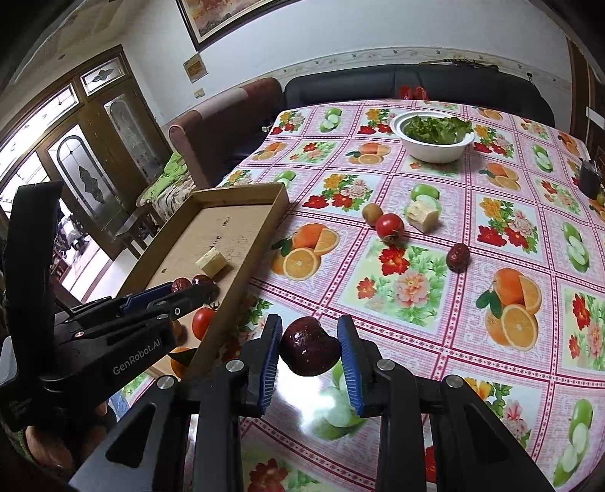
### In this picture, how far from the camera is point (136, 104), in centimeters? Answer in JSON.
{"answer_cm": 214.7}

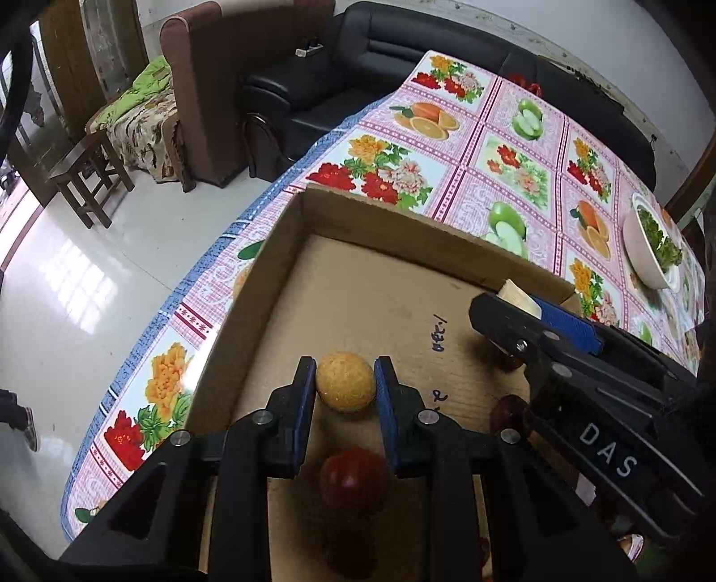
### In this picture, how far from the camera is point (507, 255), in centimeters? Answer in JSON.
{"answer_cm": 14.7}

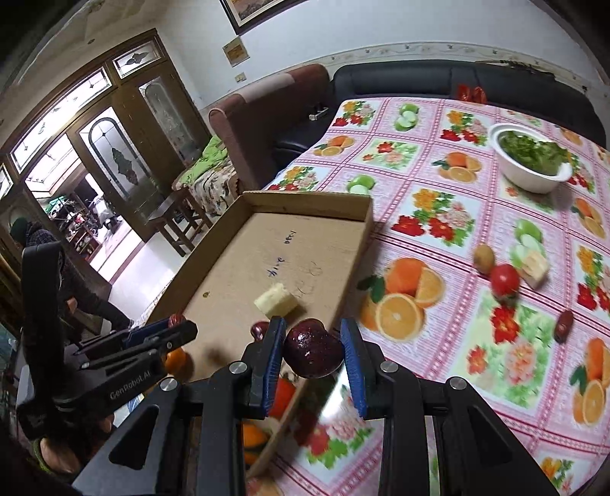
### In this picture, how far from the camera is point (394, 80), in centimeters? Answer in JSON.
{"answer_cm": 102.4}

